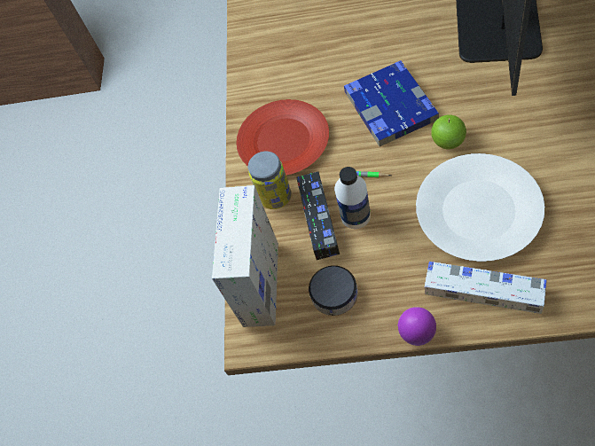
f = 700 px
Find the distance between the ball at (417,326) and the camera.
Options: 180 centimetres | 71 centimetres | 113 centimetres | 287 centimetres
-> 113 centimetres
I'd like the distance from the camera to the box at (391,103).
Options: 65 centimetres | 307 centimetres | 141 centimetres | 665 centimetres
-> 141 centimetres
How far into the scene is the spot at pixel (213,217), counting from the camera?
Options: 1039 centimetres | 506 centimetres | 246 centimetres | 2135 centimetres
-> 246 centimetres
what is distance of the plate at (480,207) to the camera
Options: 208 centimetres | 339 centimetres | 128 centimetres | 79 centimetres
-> 128 centimetres
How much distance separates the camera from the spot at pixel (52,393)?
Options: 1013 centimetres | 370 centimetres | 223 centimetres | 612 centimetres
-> 223 centimetres
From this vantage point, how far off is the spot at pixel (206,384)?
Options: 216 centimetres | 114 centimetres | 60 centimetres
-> 216 centimetres
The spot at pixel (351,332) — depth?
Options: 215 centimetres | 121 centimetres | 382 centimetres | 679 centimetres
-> 121 centimetres
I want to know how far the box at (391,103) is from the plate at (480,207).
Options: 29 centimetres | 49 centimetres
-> 29 centimetres
